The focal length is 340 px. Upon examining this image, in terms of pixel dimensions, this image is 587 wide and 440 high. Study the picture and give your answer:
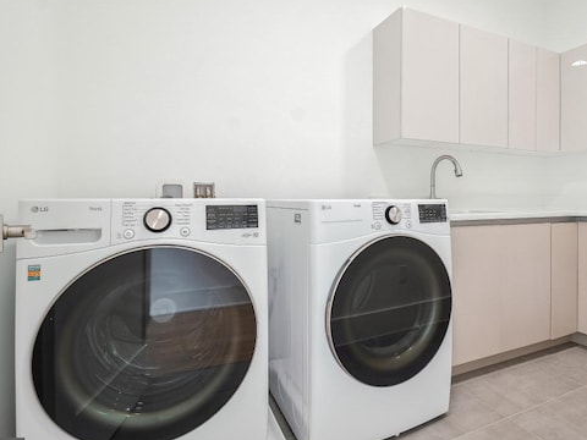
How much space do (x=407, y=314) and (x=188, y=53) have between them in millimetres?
1586

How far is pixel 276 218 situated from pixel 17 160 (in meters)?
0.99

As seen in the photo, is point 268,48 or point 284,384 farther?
point 268,48

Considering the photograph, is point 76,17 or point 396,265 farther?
point 76,17

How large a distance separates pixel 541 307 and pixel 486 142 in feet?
3.43

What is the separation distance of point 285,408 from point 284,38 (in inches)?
72.3

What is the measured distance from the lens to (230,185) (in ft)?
5.99

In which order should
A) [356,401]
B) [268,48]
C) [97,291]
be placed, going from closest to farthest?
[97,291]
[356,401]
[268,48]

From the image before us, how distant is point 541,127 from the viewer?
2229 millimetres

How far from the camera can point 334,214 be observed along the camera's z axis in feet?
3.97

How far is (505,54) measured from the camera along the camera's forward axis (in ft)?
6.71

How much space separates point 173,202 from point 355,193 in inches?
49.0

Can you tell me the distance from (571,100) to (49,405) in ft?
10.5

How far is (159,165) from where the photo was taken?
1713 mm

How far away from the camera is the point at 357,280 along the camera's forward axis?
1.24 meters

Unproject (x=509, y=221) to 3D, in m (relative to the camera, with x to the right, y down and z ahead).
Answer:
(1.20, 0.01, 1.79)

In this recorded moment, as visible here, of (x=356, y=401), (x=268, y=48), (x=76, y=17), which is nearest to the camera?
(x=356, y=401)

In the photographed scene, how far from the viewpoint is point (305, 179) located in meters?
1.96

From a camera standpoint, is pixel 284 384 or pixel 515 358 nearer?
pixel 284 384

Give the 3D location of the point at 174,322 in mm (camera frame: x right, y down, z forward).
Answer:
(-349, 304, 1098)

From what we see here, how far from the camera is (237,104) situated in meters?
1.82

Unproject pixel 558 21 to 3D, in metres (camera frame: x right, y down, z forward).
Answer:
(2.18, -1.64, 2.53)

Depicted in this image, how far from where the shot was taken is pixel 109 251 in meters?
1.05
